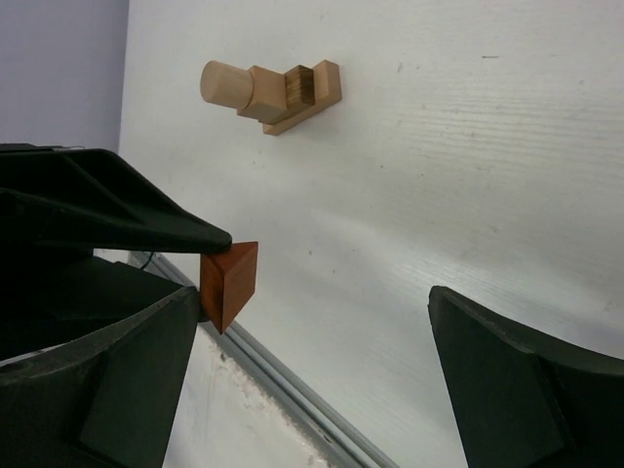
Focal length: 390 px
the pale cylinder near column 226, row 85 lateral offset from jaws = left: 6.5 centimeters
jaw tips to the pale cylinder near column 226, row 85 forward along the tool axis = 17.6 centimeters
